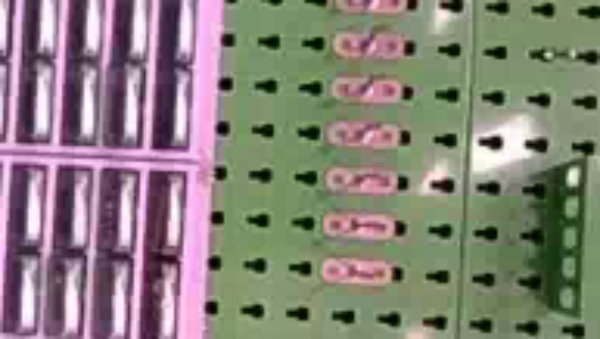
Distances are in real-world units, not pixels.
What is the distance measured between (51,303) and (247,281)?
0.226 metres

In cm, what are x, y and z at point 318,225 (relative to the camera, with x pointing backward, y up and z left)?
(-73.9, -6.2, -1.9)

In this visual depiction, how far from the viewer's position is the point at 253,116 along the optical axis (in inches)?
29.65

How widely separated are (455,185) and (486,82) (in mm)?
118

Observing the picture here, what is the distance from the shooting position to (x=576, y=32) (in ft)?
2.541

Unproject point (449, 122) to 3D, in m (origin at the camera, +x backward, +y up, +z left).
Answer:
(-0.759, 0.049, -0.161)

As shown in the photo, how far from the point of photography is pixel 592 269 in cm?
68.4

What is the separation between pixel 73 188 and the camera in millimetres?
589

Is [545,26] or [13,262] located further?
[545,26]

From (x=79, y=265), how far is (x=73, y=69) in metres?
0.178

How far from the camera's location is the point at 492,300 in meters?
0.736

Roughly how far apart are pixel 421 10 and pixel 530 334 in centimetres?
37.2

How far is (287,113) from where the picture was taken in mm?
755

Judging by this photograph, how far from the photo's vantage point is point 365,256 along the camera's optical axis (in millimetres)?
737

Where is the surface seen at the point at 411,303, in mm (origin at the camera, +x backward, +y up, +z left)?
(-733, -146, -120)

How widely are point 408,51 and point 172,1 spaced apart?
28.8 centimetres

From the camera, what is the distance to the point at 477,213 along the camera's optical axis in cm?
74.7

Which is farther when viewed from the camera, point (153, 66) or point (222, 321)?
point (222, 321)

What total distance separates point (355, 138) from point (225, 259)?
0.642 feet

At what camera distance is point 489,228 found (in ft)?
2.452

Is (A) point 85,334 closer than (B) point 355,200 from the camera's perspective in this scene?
Yes
